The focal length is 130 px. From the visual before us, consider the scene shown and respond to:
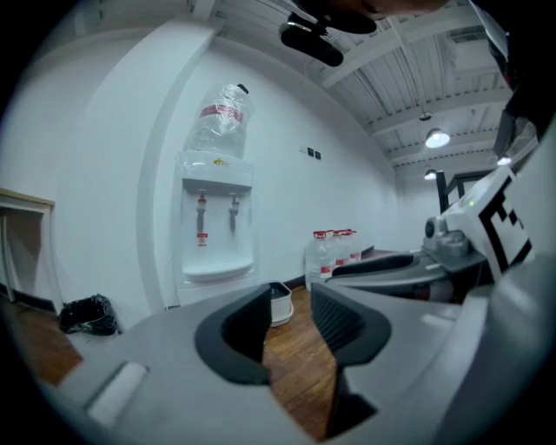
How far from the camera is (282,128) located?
1104mm

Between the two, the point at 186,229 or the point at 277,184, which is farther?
the point at 277,184

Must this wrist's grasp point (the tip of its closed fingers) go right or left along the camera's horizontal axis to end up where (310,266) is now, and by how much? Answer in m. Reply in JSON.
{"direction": "right", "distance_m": 0.235}

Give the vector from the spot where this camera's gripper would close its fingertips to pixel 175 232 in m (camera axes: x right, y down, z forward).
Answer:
(-0.313, -0.014, 0.210)

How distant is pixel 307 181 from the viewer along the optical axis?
1233 millimetres

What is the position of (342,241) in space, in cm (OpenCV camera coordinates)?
(56.7, 20.3, 112.3)

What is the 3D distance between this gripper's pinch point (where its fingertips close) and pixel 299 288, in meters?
1.066

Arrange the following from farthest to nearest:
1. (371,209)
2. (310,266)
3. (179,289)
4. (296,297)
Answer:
(371,209) → (310,266) → (296,297) → (179,289)

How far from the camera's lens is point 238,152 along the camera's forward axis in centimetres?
52.1

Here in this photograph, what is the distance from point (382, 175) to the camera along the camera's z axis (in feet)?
9.721

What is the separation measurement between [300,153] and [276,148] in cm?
27.9

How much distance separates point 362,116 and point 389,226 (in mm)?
2921

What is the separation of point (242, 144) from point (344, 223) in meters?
1.496

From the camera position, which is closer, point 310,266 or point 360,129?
point 310,266

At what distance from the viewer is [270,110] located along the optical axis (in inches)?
40.73

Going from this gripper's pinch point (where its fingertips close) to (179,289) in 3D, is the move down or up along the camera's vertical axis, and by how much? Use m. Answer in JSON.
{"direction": "down", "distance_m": 0.159}

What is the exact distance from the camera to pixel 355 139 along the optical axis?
2104 millimetres

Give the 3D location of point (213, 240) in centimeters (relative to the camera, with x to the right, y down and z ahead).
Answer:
(-22.8, 7.2, 41.0)

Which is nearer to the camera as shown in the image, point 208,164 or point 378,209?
point 208,164

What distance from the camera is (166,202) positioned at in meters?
0.597

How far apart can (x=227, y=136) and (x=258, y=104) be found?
2.863ft

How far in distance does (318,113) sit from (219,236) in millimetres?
1990

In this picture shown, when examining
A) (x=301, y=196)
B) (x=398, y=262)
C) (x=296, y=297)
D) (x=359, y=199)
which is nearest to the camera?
(x=398, y=262)

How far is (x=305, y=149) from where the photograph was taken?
1257 mm

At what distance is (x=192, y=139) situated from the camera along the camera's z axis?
407 millimetres

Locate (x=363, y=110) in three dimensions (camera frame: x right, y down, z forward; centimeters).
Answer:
(181.8, -238.5, 208.4)

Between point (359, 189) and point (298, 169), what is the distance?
1342 mm
